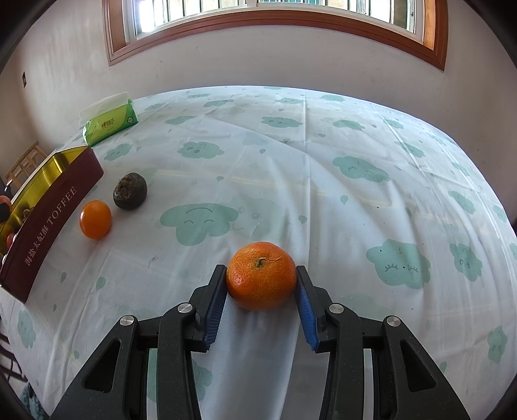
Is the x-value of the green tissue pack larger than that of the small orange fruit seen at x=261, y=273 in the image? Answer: No.
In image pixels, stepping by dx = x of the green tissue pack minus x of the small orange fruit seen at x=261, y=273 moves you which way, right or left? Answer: Left.
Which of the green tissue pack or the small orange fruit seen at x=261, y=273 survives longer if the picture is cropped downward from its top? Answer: The small orange fruit.
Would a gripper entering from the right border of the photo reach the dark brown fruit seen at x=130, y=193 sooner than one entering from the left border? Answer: No.
